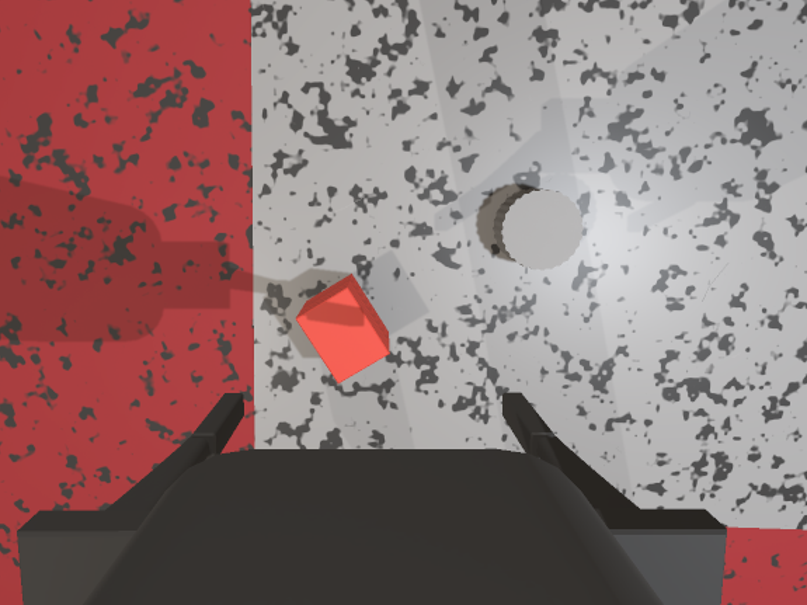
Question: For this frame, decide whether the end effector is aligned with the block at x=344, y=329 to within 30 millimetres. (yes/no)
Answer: Yes

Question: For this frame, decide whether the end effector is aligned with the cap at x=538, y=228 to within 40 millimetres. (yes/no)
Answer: No

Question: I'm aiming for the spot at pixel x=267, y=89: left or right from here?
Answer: Should be left.

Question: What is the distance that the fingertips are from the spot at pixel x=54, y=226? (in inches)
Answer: roughly 8.1 inches

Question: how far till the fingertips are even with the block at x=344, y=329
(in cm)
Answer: 8.3 centimetres along the approach axis.

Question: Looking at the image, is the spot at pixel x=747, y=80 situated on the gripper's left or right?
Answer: From what I can see, right.

